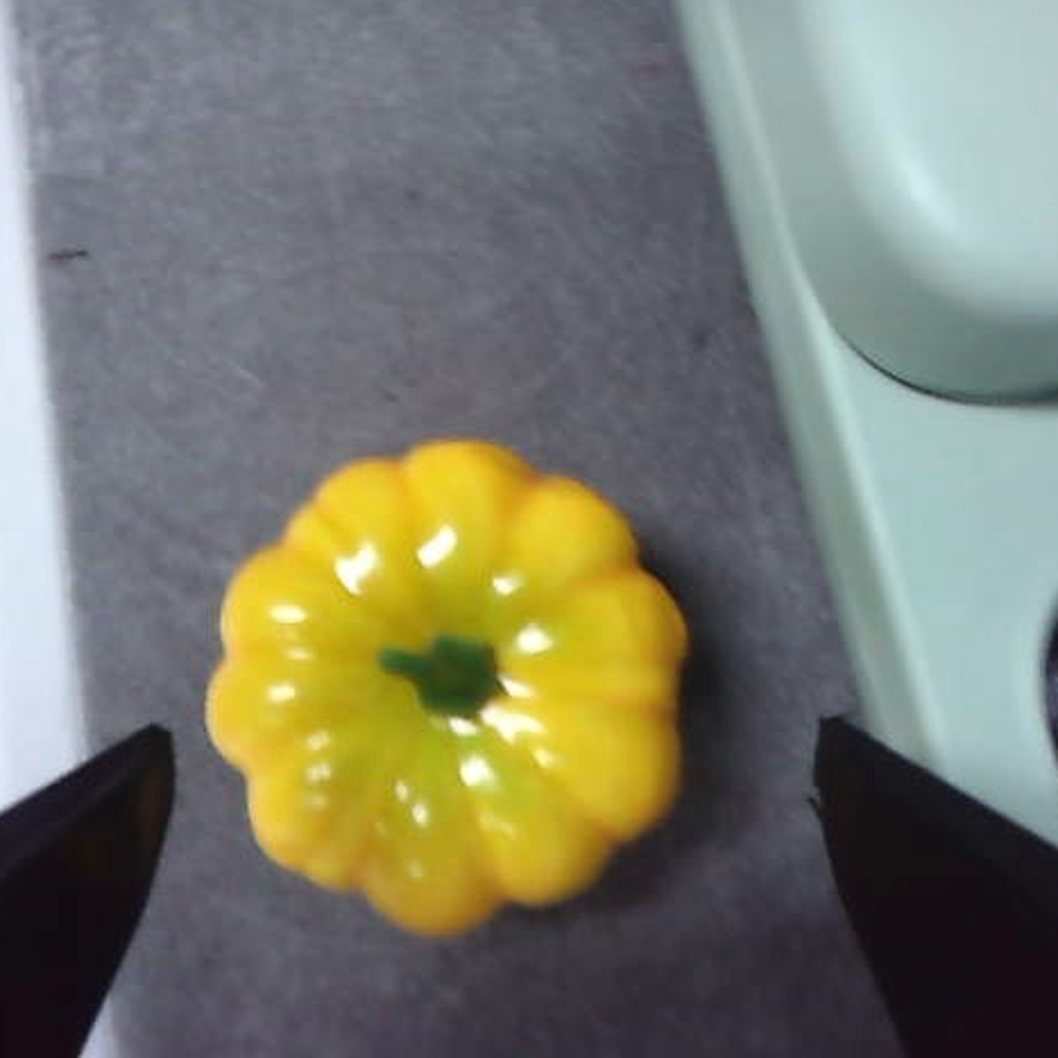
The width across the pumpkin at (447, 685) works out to 76 mm.
